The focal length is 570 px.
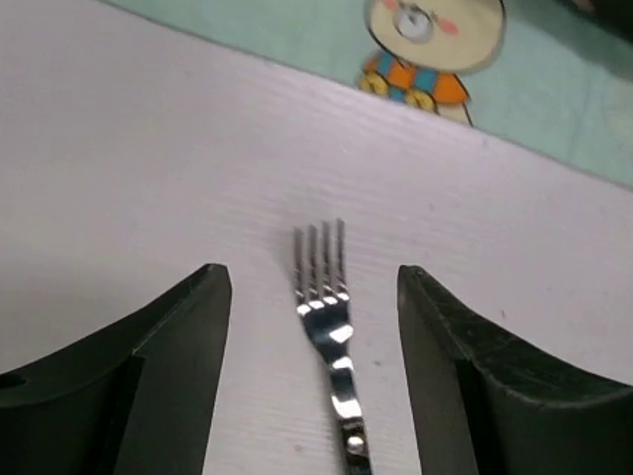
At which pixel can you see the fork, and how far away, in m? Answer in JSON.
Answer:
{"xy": [332, 322], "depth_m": 0.273}

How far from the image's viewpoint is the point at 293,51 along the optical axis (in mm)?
251

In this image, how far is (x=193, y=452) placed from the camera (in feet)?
0.381

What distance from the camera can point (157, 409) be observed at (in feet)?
0.305

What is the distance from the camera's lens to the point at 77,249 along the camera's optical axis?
0.789ft

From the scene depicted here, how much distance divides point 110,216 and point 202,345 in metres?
0.139

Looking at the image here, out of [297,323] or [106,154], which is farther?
[297,323]

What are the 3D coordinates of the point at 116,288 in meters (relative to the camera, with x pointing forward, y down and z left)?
(0.247, 0.022, 0.086)

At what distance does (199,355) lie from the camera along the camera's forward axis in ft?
0.392

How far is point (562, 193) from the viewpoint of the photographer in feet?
0.975

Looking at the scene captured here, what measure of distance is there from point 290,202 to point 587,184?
164mm

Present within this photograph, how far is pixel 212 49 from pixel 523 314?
207mm

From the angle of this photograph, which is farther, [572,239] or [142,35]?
[572,239]

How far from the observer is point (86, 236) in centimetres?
24.1

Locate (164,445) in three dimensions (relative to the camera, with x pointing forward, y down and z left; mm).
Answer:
(97, 35, 25)

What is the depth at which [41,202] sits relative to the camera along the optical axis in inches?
9.23

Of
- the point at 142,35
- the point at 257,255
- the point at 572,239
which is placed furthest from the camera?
the point at 572,239

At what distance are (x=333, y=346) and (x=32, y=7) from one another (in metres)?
0.195
